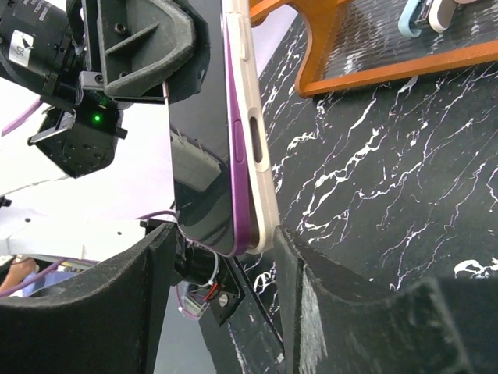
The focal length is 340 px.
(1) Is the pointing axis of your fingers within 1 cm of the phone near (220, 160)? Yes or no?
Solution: no
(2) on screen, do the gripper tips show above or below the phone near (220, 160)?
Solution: below
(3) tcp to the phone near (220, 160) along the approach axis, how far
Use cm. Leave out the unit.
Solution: 2.1
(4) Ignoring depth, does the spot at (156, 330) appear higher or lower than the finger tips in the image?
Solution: lower
